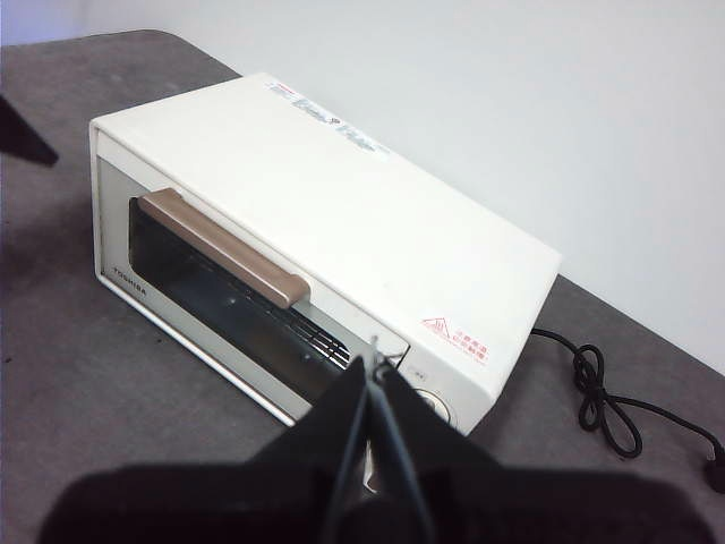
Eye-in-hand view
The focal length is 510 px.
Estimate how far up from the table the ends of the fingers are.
33.2 centimeters.
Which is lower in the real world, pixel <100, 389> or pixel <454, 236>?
Pixel <100, 389>.
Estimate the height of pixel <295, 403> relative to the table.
5.1 centimeters.
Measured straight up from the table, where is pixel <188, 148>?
19.9 centimeters.
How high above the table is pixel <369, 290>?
20.1 centimeters.
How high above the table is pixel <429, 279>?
20.2 centimeters.
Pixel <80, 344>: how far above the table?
0.0 centimeters.
